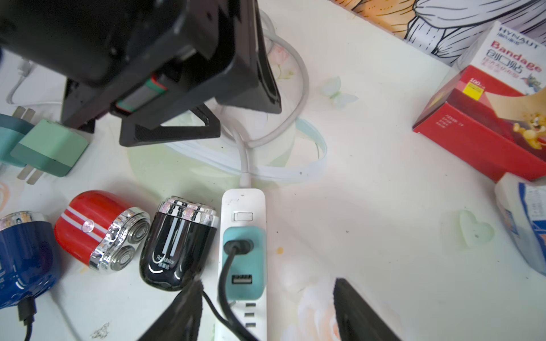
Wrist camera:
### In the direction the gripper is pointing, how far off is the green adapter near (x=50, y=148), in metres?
The green adapter near (x=50, y=148): 0.12 m.

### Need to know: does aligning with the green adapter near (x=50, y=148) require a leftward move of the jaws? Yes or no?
Yes

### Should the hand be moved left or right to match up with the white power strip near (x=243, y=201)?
Left!

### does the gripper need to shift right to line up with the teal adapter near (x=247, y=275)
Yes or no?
No

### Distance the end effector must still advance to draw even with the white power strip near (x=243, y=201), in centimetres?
Looks like 8 cm.

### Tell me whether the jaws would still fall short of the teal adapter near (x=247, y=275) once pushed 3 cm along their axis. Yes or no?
No

